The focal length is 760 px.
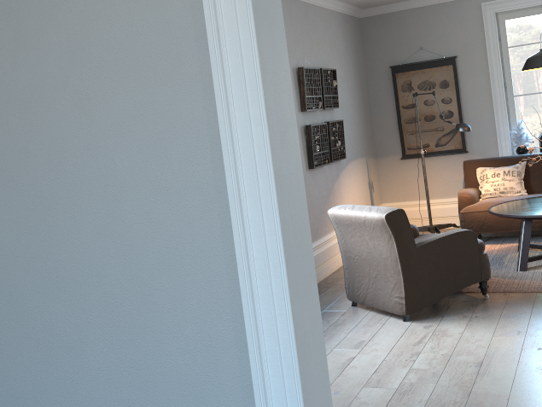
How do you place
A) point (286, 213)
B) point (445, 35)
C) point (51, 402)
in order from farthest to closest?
point (445, 35), point (51, 402), point (286, 213)

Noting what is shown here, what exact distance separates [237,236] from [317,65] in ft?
18.8

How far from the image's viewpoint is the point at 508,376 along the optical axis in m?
4.10

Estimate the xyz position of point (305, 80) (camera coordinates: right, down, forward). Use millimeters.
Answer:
(327, -1152, 7051)

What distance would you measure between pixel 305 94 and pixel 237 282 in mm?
5021

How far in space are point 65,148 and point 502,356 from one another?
304cm

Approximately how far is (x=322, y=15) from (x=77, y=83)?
19.4ft

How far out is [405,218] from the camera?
209 inches

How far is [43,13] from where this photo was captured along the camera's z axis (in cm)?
230

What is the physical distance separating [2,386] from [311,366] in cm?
110

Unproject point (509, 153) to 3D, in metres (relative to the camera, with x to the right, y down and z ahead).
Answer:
(2.73, -0.58, 8.75)

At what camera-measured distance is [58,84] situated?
7.60ft

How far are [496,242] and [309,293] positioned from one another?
5942mm

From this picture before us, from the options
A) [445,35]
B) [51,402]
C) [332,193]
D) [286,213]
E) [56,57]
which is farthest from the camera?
[445,35]

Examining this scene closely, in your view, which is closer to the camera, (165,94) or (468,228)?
(165,94)

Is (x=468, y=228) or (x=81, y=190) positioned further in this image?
(x=468, y=228)

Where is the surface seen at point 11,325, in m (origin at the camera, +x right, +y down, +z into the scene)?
(-0.87, 0.41, 2.52)

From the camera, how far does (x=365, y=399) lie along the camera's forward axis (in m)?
4.01

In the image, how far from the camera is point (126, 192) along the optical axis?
2.27 metres

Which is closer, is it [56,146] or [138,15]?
[138,15]

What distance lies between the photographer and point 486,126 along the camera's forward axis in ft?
29.0

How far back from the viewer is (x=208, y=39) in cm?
205

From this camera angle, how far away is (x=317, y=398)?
224 centimetres
